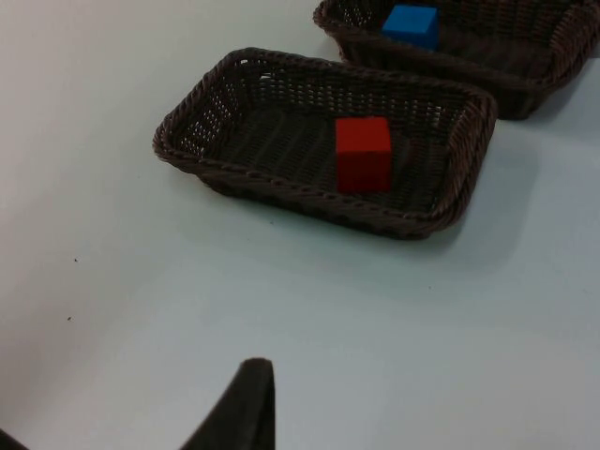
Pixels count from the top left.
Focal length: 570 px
* **the red cube near (363, 153) width across:** 4.7 centimeters
* **measured depth of the red cube near (363, 153):** 50.2 centimeters
* **true distance the blue cube near (412, 22) to the red cube near (363, 153):** 21.8 centimeters
* **the red cube near (363, 153) length estimate:** 6.9 centimeters
